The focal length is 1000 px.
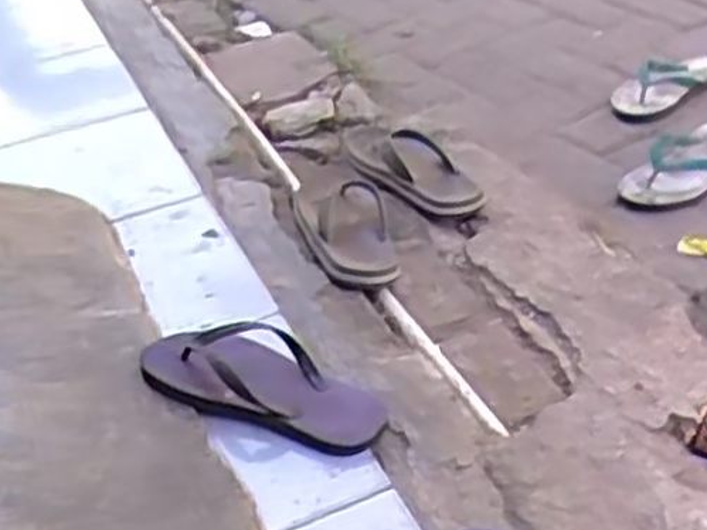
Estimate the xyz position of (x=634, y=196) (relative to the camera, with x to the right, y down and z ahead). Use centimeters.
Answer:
(37.9, -9.3, 133.9)

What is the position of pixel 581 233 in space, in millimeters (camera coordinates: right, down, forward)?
(296, -41, 1290)

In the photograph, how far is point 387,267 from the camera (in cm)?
122.6

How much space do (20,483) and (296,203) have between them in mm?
571

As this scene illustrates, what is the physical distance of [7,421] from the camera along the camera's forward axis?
97.6 cm

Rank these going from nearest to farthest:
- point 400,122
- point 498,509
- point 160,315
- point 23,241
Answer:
1. point 498,509
2. point 160,315
3. point 23,241
4. point 400,122

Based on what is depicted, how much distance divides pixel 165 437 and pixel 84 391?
111 mm

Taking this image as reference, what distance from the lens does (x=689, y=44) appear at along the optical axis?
5.709 ft

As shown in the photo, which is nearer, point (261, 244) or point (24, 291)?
point (24, 291)

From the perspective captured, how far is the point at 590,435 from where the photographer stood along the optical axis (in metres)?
0.97

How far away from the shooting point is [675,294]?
1176 mm

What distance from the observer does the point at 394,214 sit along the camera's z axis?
133.4cm

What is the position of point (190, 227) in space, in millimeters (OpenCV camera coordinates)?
(-209, -48, 1304)

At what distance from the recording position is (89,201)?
57.18 inches

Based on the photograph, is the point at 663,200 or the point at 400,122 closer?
the point at 663,200

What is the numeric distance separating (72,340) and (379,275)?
35.8cm

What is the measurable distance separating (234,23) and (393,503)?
1.30 metres

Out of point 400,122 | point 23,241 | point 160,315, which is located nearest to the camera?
point 160,315

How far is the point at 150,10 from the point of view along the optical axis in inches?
80.12

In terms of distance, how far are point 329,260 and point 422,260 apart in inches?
4.65

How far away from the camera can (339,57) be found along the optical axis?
5.868 feet

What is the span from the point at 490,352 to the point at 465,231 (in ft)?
0.80

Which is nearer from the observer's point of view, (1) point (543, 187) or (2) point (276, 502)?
(2) point (276, 502)
